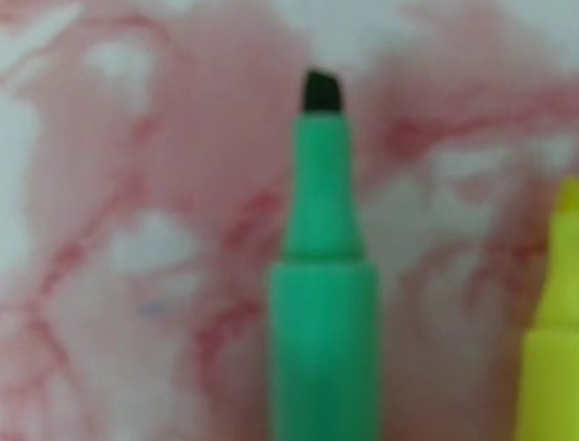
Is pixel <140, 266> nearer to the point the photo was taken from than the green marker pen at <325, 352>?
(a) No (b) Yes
a
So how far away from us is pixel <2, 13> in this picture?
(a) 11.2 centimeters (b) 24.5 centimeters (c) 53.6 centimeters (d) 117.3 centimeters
a
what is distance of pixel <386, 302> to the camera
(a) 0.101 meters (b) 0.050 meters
a
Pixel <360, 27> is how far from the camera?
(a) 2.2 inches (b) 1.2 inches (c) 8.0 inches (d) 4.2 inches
d
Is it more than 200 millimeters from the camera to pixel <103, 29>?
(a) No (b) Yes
a
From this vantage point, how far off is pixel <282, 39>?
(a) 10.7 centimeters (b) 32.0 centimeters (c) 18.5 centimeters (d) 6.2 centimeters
a
